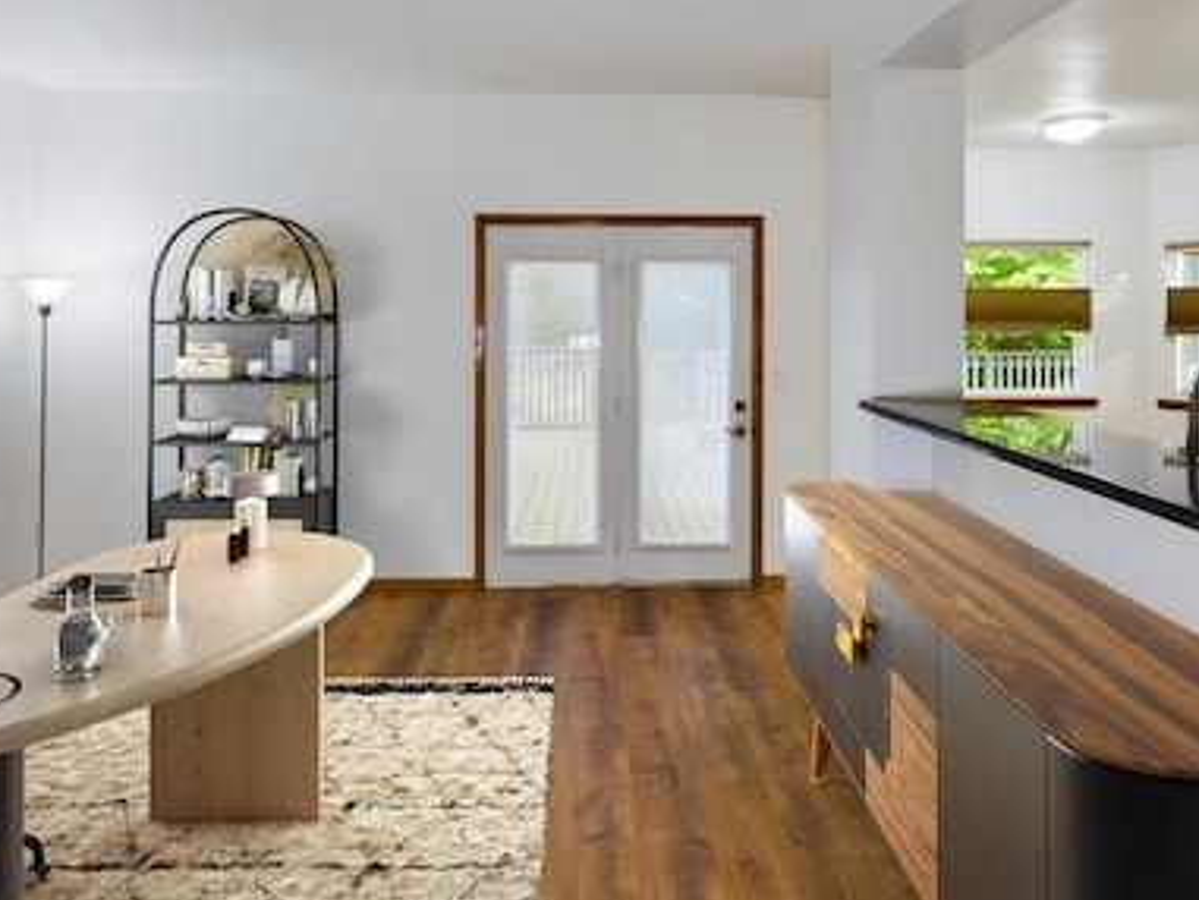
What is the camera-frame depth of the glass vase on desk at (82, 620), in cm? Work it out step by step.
Edge pixels: (89, 573), (74, 679)
True size across the view ≈ 21.2 cm
Size in pixels = √((89 - 74)² + (679 - 573)²) = 107 px
Focal length ≈ 1060 px
Depth = focal length · true size / size in pixels = 1060 · 21.2 / 107 = 210.0 cm
